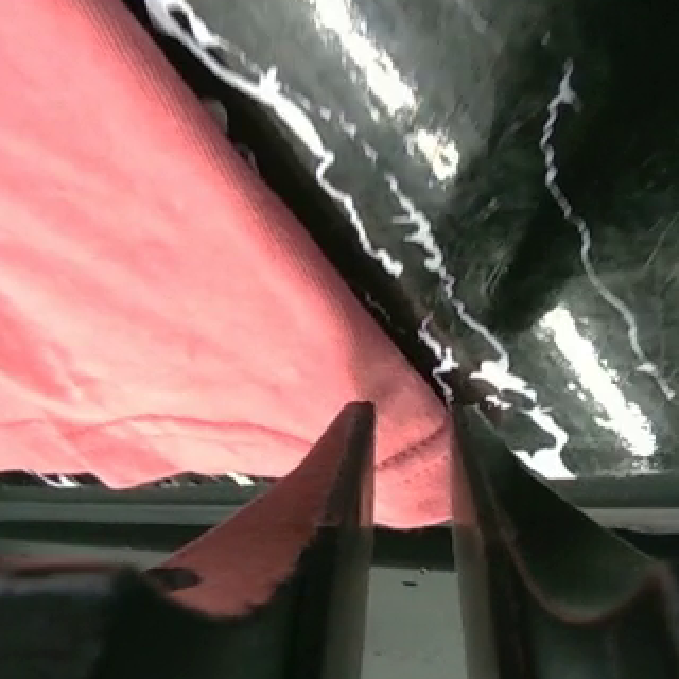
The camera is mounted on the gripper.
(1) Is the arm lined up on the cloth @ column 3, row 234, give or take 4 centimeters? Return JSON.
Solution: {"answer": false}
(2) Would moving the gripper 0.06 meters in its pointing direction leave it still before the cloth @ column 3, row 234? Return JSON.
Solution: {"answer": false}
